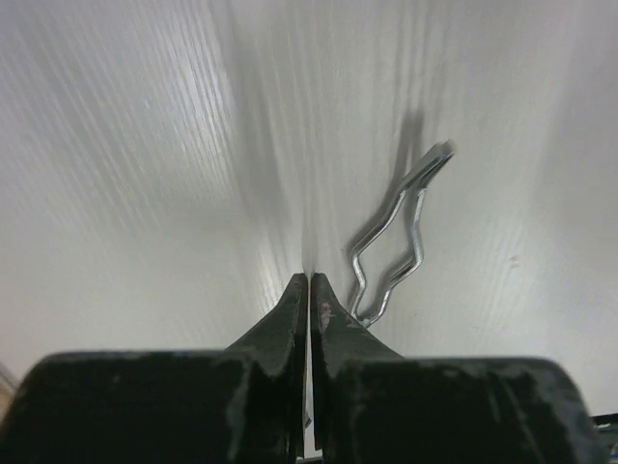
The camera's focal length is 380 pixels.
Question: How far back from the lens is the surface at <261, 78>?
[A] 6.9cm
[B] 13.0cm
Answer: [B] 13.0cm

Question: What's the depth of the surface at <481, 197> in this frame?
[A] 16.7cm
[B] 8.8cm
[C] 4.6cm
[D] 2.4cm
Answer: [A] 16.7cm

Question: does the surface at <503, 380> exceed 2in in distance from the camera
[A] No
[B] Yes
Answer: [A] No

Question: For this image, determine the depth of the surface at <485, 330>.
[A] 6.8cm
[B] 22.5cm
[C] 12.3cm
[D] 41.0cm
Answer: [B] 22.5cm

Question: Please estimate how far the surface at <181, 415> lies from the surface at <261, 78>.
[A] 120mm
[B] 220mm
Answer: [A] 120mm

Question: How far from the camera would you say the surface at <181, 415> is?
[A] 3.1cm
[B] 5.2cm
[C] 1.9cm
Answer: [A] 3.1cm

